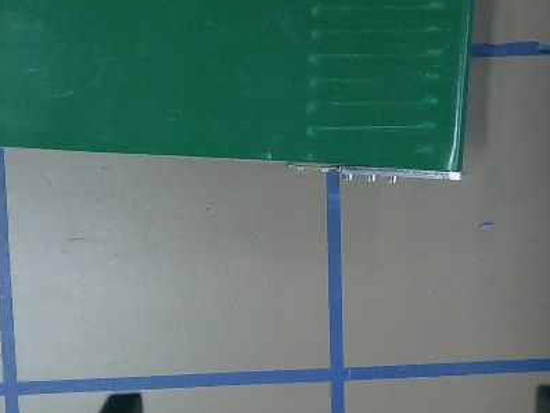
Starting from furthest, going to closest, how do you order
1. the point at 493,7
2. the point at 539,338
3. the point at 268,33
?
the point at 539,338, the point at 493,7, the point at 268,33

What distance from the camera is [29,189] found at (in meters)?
0.484

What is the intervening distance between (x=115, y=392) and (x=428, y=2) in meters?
0.368

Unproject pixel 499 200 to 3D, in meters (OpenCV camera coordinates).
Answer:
(0.173, -0.005, 0.490)

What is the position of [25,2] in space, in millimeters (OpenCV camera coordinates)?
(-155, -127, 393)

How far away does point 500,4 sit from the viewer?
46.8cm

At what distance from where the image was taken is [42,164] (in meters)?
0.481

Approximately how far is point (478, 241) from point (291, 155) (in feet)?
0.598

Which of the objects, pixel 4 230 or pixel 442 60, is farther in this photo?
pixel 4 230

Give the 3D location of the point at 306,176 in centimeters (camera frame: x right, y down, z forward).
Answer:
(2.4, -2.3, 48.5)

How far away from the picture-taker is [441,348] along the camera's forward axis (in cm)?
50.7

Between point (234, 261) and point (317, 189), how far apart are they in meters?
0.084

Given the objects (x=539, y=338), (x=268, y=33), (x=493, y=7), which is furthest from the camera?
(x=539, y=338)

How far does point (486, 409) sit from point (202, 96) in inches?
13.12

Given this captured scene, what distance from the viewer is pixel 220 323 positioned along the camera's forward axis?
0.501 metres

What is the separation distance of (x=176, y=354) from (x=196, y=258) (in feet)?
0.250

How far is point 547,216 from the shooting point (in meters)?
0.492

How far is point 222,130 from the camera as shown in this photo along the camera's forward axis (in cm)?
40.4

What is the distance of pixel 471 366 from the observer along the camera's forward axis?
509mm

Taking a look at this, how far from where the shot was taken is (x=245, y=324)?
502 millimetres

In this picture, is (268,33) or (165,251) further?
(165,251)

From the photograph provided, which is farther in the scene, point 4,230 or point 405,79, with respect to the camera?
point 4,230

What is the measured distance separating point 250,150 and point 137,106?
7.6cm
